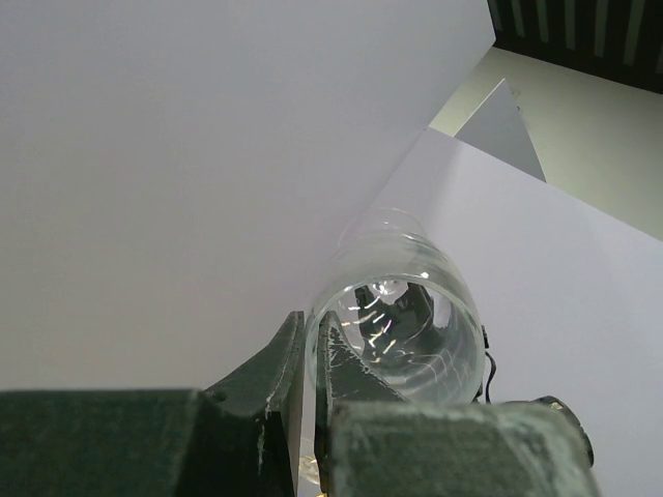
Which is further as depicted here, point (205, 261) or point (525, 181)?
point (525, 181)

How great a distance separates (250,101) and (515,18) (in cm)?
217.8

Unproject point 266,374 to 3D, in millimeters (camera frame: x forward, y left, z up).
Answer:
(86, 15, -26)

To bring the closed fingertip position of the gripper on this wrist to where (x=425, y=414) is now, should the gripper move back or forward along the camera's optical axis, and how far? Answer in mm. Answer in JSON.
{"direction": "back", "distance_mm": 116}

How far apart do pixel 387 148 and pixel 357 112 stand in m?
0.159

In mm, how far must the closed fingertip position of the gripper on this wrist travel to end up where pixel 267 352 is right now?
48

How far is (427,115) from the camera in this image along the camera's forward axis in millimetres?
1028

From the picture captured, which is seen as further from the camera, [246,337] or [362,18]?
[246,337]

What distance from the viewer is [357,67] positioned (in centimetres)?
80.4

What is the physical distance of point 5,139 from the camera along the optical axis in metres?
0.508

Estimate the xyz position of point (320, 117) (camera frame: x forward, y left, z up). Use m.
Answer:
(0.812, 0.033, 0.272)

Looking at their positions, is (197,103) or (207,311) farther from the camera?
(207,311)

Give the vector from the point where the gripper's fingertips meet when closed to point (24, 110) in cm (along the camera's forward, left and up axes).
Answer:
(35.5, 38.7, 20.4)

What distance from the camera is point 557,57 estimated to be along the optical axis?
7.268 feet

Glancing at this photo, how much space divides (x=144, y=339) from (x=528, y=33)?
2.485m

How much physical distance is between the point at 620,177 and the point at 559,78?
66.9 centimetres

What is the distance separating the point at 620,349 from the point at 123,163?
91.4cm

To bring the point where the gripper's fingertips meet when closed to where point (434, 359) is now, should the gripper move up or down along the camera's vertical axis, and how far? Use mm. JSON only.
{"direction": "down", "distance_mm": 25}

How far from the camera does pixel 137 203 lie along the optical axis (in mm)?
662

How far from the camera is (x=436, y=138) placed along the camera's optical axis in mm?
1023

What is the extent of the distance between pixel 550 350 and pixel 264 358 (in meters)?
0.833

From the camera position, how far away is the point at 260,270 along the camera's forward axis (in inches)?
36.99

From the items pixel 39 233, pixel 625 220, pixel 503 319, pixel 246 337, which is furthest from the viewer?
pixel 625 220

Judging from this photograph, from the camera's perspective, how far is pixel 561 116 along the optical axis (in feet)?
6.814

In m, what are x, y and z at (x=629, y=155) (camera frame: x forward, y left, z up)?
(1.869, -1.373, 0.452)

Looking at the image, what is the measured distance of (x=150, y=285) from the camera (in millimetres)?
766

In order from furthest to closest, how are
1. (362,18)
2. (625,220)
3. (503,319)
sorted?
1. (625,220)
2. (503,319)
3. (362,18)
